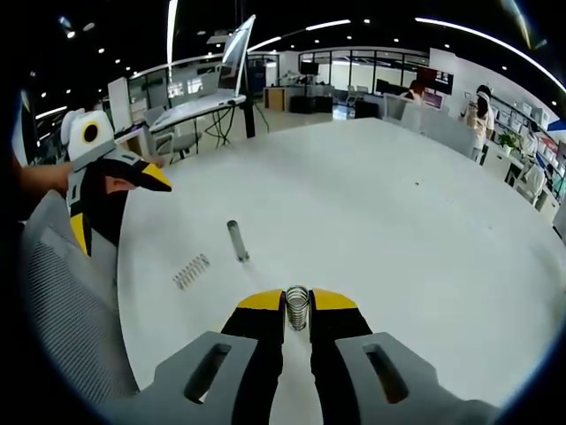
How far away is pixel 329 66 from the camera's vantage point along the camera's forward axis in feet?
15.399

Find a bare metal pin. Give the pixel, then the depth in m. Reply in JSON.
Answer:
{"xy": [236, 240], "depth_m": 0.197}

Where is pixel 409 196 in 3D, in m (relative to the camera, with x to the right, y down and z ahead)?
(0.234, -0.024, 0.321)

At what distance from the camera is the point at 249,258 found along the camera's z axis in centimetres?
22.1

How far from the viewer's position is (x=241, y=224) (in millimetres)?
268

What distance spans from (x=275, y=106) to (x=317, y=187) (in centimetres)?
546.7

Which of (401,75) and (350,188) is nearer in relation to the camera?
(350,188)

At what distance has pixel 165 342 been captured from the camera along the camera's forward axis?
12.4 centimetres

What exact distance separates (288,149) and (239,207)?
0.265 meters

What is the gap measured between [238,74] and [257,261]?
0.437 m

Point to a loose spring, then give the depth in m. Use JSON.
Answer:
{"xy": [192, 272], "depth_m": 0.200}

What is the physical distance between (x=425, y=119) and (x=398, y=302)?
39.25 inches

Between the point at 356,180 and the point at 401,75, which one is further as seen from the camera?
the point at 401,75

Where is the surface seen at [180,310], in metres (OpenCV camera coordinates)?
(-0.122, 0.113, 0.159)

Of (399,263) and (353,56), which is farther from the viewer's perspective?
(353,56)

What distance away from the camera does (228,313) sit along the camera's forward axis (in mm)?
163

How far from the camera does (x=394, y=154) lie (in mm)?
491

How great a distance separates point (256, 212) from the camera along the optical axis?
0.289 meters

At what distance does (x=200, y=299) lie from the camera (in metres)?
0.172
